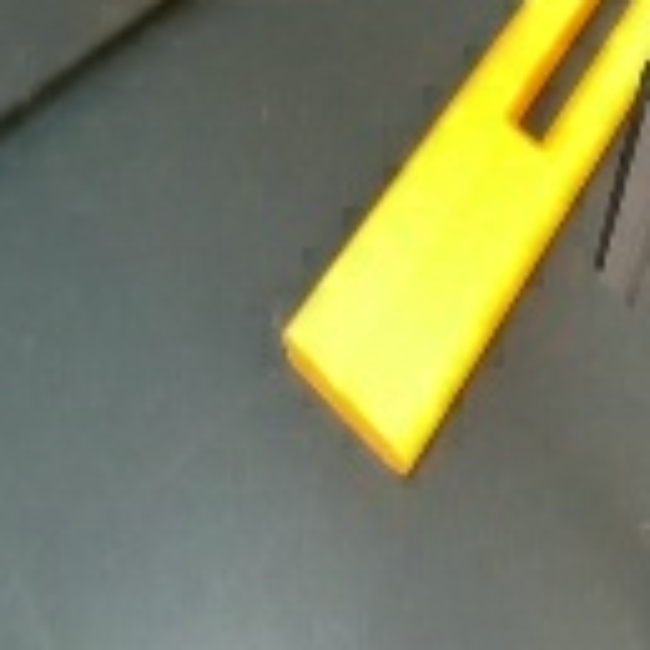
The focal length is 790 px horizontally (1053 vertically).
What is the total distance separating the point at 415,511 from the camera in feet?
0.637

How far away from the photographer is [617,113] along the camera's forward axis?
216 millimetres

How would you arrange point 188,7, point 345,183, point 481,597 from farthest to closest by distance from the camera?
1. point 188,7
2. point 345,183
3. point 481,597

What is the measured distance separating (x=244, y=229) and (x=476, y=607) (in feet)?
0.322

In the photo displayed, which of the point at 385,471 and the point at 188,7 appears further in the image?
the point at 188,7

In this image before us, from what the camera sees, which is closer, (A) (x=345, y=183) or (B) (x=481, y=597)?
(B) (x=481, y=597)

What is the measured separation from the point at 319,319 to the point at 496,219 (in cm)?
5.1

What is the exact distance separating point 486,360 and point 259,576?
0.069 m

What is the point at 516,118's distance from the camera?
22.2 centimetres

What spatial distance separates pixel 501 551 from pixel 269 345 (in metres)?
0.071

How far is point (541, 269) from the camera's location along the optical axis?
21.4 cm

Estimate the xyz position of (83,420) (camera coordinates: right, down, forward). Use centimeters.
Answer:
(-6.0, 1.8, 20.9)

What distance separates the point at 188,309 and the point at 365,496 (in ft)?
0.201

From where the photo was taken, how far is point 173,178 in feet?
0.760

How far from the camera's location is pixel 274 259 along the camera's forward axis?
22.1cm

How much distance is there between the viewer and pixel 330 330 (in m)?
0.195

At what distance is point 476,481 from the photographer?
0.195 meters

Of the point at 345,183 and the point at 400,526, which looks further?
the point at 345,183

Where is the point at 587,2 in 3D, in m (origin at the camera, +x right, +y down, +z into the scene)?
(0.081, -0.075, 0.230)

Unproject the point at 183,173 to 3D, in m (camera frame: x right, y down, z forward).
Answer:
(-0.041, -0.033, 0.232)

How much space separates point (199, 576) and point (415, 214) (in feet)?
0.279

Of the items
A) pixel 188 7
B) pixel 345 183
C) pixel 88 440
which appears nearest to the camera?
pixel 88 440

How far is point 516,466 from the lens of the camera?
0.642ft
